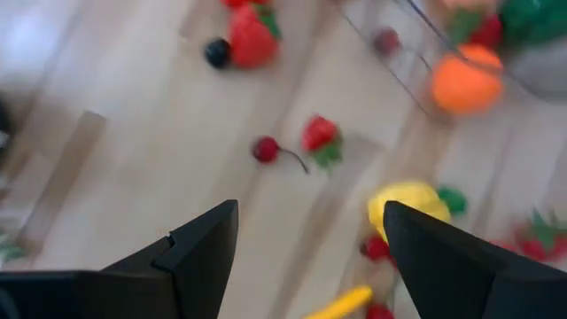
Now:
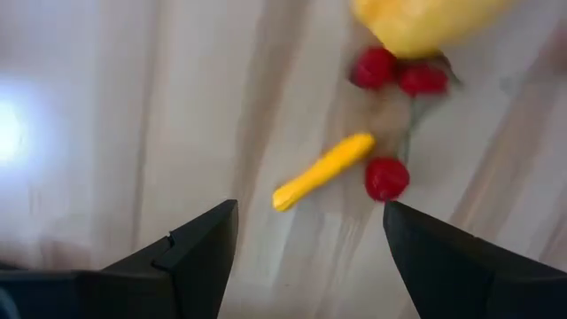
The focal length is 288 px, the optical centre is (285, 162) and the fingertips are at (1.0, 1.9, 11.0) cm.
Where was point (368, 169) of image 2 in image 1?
[368, 313]
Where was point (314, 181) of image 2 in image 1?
[332, 317]
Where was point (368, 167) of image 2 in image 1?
[369, 312]
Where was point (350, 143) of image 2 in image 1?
[356, 292]
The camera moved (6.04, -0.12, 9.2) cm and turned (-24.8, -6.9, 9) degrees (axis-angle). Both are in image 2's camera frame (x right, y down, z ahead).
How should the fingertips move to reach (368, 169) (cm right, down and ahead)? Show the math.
In image 1: (368, 313)
Lens distortion: small
Without the rotation = (368, 313) rotated by (24.8, 6.9, -9) degrees = (408, 164)
Parallax in x = 408 - 368 = 40 px
Pixels from centre = 408 - 285 = 123 px
Depth = (focal length · move right - pixels from centre · move ahead) / parallax = (288 · 6.04 - 123 · 9.2) / 40 = (1739.52 - 1131.6) / 40 = 607.92 / 40 = 15.2 cm
Right of the camera = (x - centre x) · depth / focal length = (368 - 285) · 15.2 / 288 = 4.4 cm
Down from the camera = (y - centre y) · depth / focal length = (169 - 162) · 15.2 / 288 = 0.4 cm
Offset = (right, down, depth) - fingertips = (4.4, 0.4, 15.2) - (1.0, 1.9, 11.0) = (3.4, -1.5, 4.2) cm
Between the fingers? no
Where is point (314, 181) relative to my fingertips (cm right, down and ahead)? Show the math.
In image 1: (332, 317)
Lens distortion: small
Without the rotation = (332, 317) rotated by (24.8, 6.9, -9) degrees = (374, 171)
Parallax in x = 374 - 314 = 60 px
Pixels from centre = 374 - 285 = 89 px
Depth = (focal length · move right - pixels from centre · move ahead) / parallax = (288 · 6.04 - 89 · 9.2) / 60 = (1739.52 - 818.8) / 60 = 920.72 / 60 = 15.3 cm
Right of the camera = (x - centre x) · depth / focal length = (314 - 285) · 15.3 / 288 = 1.5 cm
Down from the camera = (y - centre y) · depth / focal length = (181 - 162) · 15.3 / 288 = 1.0 cm
Offset = (right, down, depth) - fingertips = (1.5, 1.0, 15.3) - (1.0, 1.9, 11.0) = (0.5, -0.9, 4.3) cm
Between the fingers? no
